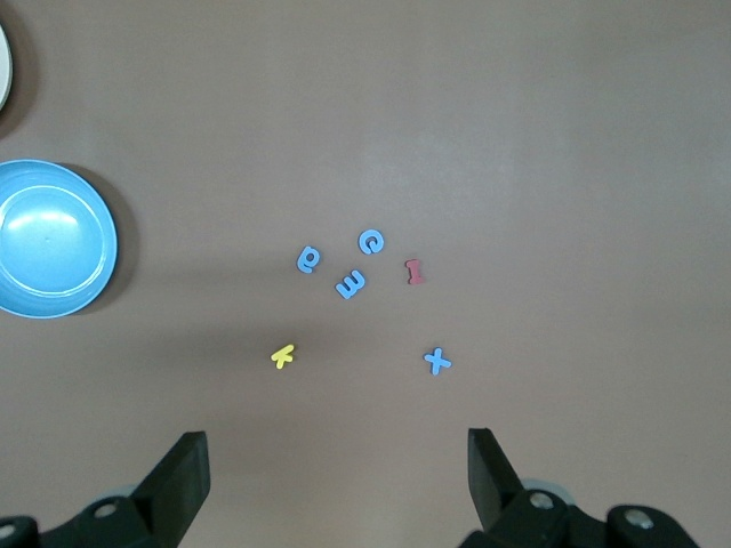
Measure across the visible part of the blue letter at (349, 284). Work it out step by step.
Real size ≈ 3.6 cm
Opposite edges: (340, 293), (361, 275)
Size in the image = √((361 − 340)² + (293 − 275)²) = 28 px
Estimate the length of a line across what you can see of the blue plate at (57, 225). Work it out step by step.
Real size ≈ 19.0 cm
Opposite edges: (58, 166), (58, 316)
Size in the image = 316 − 166 = 150 px
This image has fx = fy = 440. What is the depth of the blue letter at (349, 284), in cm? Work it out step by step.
Distance = focal length × real size ÷ size in the image = 440 × 3.6 ÷ 28 = 56.6 cm
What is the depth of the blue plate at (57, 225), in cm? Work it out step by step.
Distance = focal length × real size ÷ size in the image = 440 × 19.0 ÷ 150 = 55.7 cm
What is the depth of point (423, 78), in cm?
55.7
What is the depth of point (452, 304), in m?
0.597
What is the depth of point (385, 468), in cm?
62.7
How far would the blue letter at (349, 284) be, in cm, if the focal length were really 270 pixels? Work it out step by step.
Distance = focal length × real size ÷ size in the image = 270 × 3.6 ÷ 28 = 34.7 cm
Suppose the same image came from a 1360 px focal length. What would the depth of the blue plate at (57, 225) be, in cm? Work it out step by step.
Distance = focal length × real size ÷ size in the image = 1360 × 19.0 ÷ 150 = 172.3 cm
